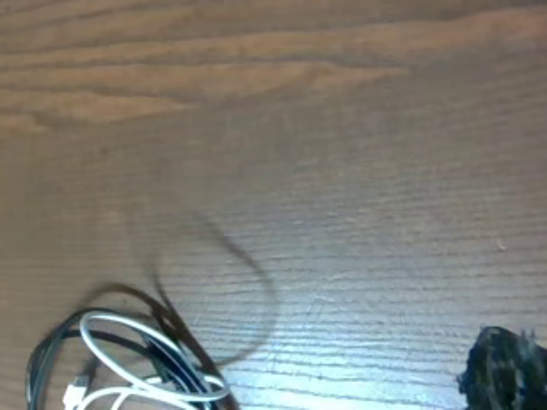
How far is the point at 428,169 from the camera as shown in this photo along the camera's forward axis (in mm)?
275

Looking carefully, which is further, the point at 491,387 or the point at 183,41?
the point at 183,41

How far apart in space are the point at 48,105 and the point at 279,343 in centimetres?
18.8

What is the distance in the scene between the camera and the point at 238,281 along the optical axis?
0.989 ft

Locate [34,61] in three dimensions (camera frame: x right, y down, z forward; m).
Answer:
(-0.142, -0.087, 0.324)

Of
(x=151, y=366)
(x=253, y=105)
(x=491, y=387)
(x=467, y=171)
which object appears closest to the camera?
(x=491, y=387)

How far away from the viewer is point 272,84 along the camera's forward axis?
290 millimetres

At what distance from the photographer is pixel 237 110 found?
0.295 meters

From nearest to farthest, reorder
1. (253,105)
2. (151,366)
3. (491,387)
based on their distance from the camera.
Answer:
(491,387), (253,105), (151,366)

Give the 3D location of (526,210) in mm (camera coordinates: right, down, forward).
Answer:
(104, 2, 267)

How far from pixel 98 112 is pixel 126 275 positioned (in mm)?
94

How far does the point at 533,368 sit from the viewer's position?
0.089m

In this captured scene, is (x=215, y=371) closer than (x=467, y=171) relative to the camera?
No

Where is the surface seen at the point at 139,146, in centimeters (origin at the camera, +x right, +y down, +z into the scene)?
(-7.4, -3.2, 31.0)

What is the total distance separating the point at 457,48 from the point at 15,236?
26.3cm

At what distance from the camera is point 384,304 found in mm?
284

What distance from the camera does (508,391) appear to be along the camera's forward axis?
9.1 centimetres

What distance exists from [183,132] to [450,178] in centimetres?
13.0

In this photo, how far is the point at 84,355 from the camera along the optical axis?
328 mm

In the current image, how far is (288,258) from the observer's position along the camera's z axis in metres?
0.294

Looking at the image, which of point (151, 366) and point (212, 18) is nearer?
point (212, 18)

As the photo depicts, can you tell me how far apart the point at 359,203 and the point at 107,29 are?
0.545 ft
